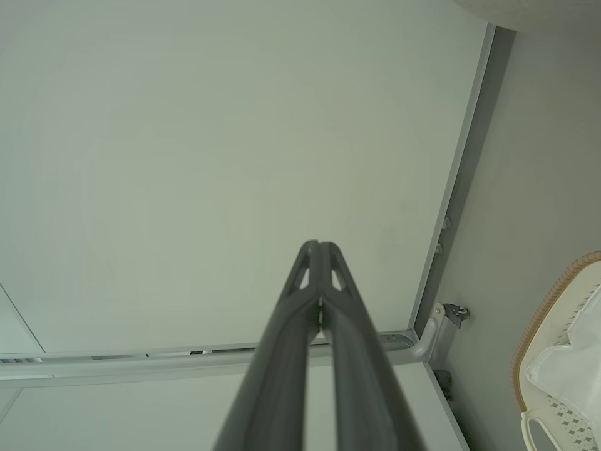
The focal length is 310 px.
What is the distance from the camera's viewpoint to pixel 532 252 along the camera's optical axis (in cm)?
57.3

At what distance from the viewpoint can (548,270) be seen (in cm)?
54.1

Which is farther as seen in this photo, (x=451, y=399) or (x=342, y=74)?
(x=451, y=399)

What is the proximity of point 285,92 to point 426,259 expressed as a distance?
0.57m

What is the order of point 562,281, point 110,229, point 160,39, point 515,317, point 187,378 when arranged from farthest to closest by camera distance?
1. point 187,378
2. point 110,229
3. point 515,317
4. point 160,39
5. point 562,281

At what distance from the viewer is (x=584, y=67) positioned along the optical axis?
45.3cm

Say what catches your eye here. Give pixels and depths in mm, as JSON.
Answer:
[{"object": "basket", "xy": [554, 300], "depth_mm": 373}]

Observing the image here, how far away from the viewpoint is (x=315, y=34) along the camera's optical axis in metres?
0.56

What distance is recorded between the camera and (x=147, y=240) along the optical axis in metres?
0.75

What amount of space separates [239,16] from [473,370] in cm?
95.5

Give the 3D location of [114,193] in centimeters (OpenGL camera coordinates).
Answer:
(-41.1, 7.1, -68.5)

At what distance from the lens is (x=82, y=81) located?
1.866 ft

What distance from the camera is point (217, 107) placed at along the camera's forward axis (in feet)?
2.02

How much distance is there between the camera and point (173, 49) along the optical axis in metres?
0.56

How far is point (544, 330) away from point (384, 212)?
42.1 centimetres

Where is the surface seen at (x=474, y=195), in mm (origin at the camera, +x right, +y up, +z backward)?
(433, 74, -748)

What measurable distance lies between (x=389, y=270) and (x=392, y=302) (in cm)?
13.2
